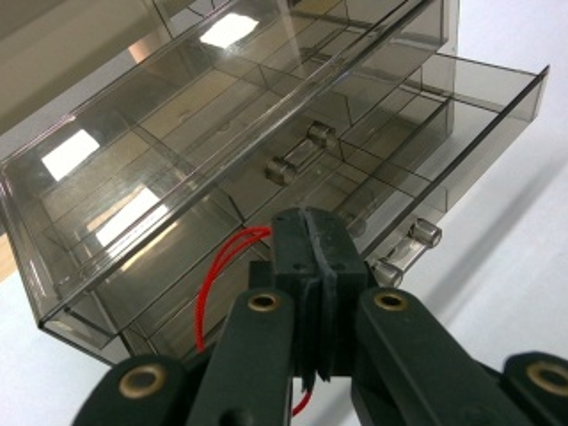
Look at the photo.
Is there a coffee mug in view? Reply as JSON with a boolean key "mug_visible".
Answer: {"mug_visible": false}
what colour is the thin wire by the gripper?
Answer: Red
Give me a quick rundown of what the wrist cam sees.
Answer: A smoky, see-through plastic organizer with drawers sits on a white surface, and one of its drawers is pulled open. The dark gripper is in the foreground with a thin wire looping near it. Bright light reflections show on top of the organizer.
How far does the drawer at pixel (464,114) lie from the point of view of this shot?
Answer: approx. 0.234 metres
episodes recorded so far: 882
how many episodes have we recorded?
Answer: 882 episodes
